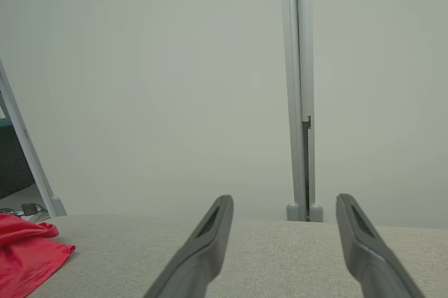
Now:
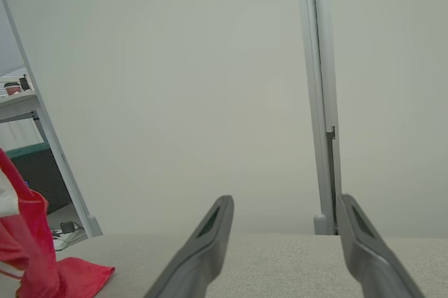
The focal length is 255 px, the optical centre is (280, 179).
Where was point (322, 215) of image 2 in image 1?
[295, 204]
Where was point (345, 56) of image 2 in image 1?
[324, 46]
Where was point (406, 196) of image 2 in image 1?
[375, 188]
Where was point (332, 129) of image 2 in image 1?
[308, 118]
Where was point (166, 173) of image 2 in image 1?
[137, 155]
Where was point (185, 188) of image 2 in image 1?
[156, 171]
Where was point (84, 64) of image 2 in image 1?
[51, 35]
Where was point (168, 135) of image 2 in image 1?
[140, 116]
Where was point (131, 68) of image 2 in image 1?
[103, 42]
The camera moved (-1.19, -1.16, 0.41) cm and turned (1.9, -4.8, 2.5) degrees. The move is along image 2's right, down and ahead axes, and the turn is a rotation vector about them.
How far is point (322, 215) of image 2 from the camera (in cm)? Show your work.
Same point in image 1: (295, 204)
Lens distortion: small
Corrected for the turn = (295, 204) rotated by (-1.9, 4.8, -2.5) degrees = (318, 212)
Disparity in x = 318 − 322 = -4 px, too small to triangulate
Depth by eye ≈ 76.4 cm
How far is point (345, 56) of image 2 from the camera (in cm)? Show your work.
Same point in image 1: (324, 46)
Lens distortion: small
Corrected for the turn = (324, 46) rotated by (-1.9, 4.8, -2.5) degrees = (340, 52)
Disparity in x = 340 − 345 = -5 px, too small to triangulate
Depth by eye ≈ 60.6 cm
